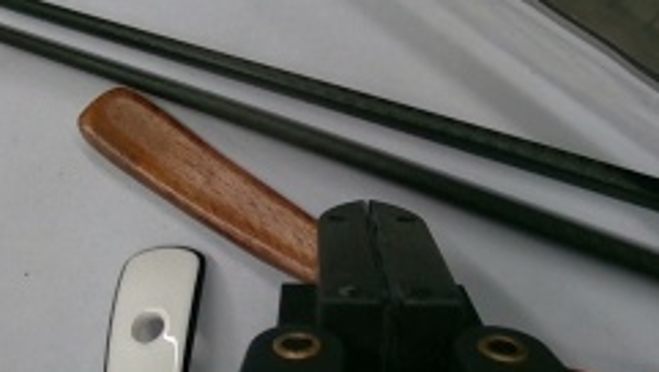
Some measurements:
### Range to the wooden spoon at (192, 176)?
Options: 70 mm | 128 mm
128 mm

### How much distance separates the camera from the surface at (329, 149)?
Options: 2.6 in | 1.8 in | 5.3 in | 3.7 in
5.3 in

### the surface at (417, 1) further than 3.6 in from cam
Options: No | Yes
Yes

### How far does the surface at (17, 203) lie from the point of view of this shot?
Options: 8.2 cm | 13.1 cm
13.1 cm

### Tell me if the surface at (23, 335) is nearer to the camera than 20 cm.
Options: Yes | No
Yes

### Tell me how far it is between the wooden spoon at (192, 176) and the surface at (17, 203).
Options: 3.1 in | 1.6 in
1.6 in

